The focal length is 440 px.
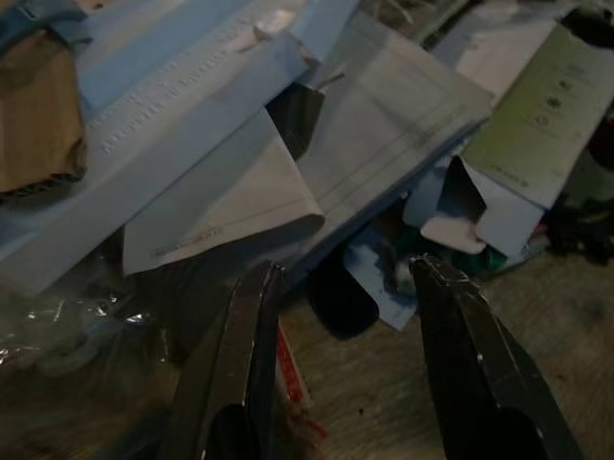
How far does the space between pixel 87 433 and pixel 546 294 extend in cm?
19.0

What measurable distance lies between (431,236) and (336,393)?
7.4 centimetres

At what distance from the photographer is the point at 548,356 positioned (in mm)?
178

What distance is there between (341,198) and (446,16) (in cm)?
14.4

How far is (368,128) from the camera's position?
0.488 ft

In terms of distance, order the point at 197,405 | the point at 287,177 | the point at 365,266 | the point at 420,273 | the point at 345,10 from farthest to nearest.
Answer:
the point at 365,266, the point at 345,10, the point at 287,177, the point at 420,273, the point at 197,405

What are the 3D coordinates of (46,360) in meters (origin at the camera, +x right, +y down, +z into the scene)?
(-0.076, 0.038, 0.133)

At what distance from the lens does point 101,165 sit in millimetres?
131

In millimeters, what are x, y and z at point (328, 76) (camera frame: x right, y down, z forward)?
(8, -56, 160)

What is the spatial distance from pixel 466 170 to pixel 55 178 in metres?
0.15

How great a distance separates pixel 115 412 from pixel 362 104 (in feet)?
0.42

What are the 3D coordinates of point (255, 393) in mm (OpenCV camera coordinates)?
(-8, 26, 73)

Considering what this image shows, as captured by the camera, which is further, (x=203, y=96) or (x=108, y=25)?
(x=108, y=25)

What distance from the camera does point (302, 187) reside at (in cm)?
12.9

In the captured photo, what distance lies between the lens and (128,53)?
0.17 m

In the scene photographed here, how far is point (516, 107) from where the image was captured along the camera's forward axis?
210 mm

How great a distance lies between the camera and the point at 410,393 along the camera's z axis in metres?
0.16

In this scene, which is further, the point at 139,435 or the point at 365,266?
the point at 365,266

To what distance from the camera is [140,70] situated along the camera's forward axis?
15.9 centimetres

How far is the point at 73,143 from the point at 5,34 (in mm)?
61

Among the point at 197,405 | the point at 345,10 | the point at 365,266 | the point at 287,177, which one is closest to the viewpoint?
the point at 197,405

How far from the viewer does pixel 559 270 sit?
0.21 meters

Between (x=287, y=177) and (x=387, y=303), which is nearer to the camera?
(x=287, y=177)
